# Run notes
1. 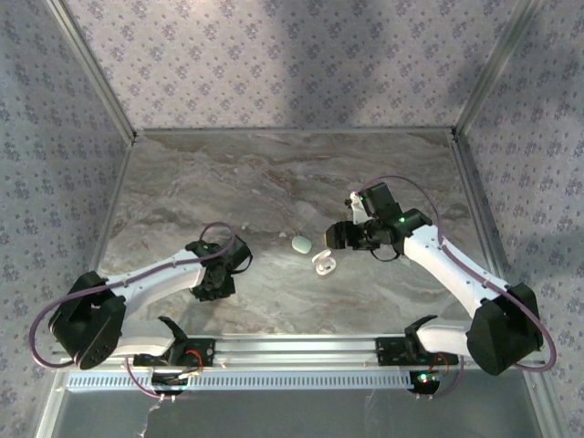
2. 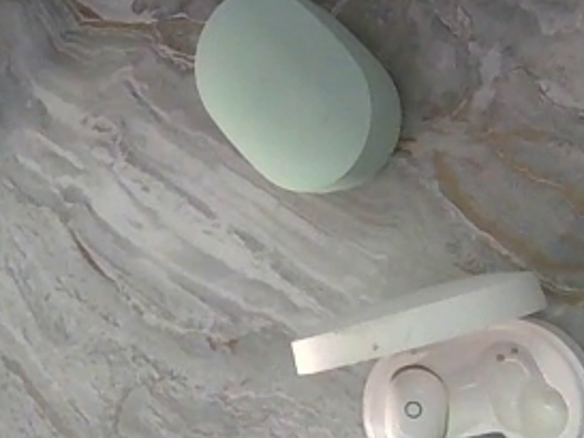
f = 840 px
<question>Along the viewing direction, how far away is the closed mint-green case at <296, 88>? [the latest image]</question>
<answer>Roughly 210 mm</answer>
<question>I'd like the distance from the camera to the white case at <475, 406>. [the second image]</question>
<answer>Roughly 197 mm</answer>
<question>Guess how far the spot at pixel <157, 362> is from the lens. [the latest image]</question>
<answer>Roughly 273 mm</answer>
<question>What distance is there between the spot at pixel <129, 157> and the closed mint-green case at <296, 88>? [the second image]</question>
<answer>Roughly 86 mm</answer>
